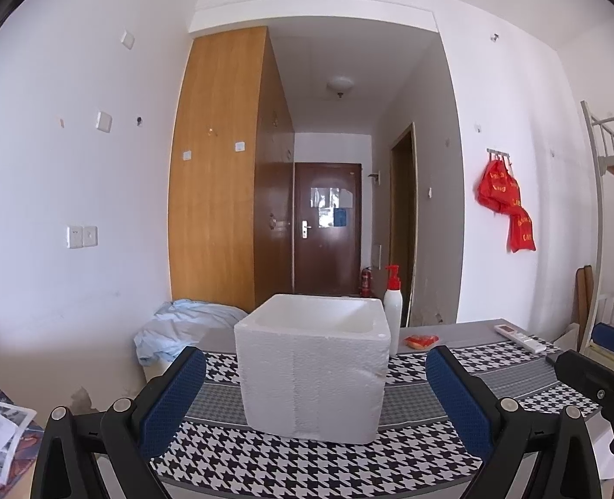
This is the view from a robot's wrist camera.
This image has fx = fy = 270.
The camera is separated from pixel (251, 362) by 1.0 feet.
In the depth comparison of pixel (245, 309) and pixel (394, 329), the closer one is pixel (394, 329).
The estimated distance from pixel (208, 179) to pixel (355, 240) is 9.4 feet.
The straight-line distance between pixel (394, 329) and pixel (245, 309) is 4.0 feet.
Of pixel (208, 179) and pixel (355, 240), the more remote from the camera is pixel (355, 240).
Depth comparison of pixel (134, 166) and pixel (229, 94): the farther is pixel (229, 94).
